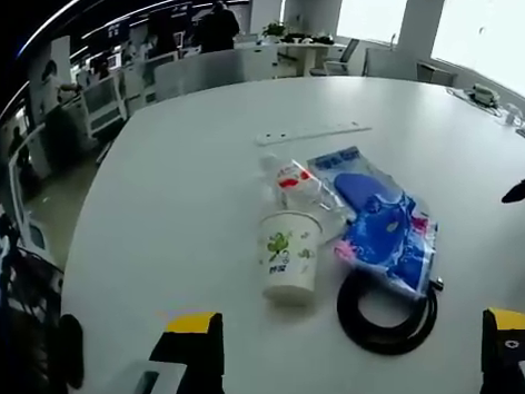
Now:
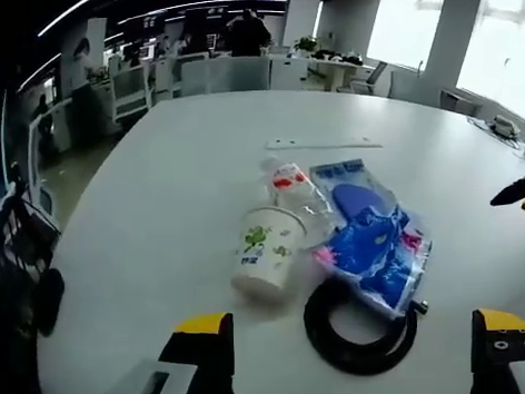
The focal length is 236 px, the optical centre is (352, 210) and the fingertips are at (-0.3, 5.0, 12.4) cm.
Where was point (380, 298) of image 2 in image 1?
[402, 282]
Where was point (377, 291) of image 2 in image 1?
[399, 276]
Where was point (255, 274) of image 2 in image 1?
[286, 281]
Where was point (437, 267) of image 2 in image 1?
[444, 244]
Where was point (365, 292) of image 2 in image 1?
[391, 280]
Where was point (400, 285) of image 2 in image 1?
[418, 267]
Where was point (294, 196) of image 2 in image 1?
[302, 194]
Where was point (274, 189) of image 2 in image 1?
[280, 190]
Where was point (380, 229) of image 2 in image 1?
[390, 216]
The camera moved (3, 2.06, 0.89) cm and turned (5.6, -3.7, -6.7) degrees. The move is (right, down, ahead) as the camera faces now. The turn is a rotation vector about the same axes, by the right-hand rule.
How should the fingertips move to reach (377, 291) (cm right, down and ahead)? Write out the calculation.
Match in image 1: (399, 276)
Lens distortion: small
With the camera's turn undone = (399, 276) rotated by (-5.6, 3.7, 6.7) degrees = (407, 309)
Disparity in x = 407 - 377 = 30 px
Pixels from centre = 407 - 352 = 55 px
Depth = (focal length * move right - pixels from centre * move ahead) / disparity = (236 * 3 - 55 * 0.89) / 30 = (708 - 48.95) / 30 = 659.05 / 30 = 22.0 cm
Right of the camera: about 2.4 cm
Down from the camera: about 7.8 cm
From the fingertips = (right, down, depth) - fingertips = (2.4, 7.8, 22.0) - (-0.3, 5.0, 12.4) = (2.7, 2.8, 9.6) cm
Between the fingers? no
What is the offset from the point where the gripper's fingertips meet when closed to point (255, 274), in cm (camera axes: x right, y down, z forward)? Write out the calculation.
Match in image 1: (286, 281)
Lens distortion: too large to triangulate
Estimated depth: about 18.3 cm
Right of the camera: about -8.3 cm
Down from the camera: about 5.4 cm
From the fingertips = (right, down, depth) - fingertips = (-8.3, 5.4, 18.3) - (-0.3, 5.0, 12.4) = (-8.0, 0.4, 5.9) cm
Between the fingers? no
